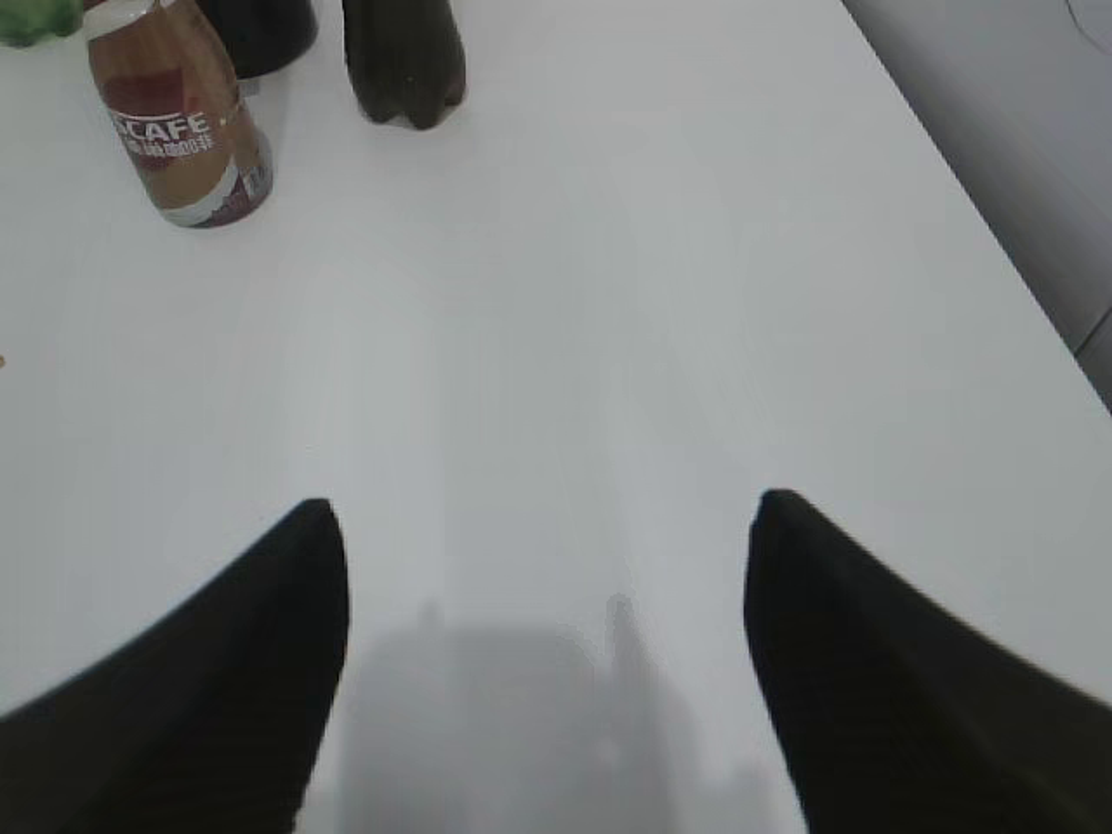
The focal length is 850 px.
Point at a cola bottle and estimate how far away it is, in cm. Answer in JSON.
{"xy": [403, 47], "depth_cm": 38.2}
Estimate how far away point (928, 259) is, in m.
0.356
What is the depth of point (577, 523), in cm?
28.8
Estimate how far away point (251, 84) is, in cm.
44.9
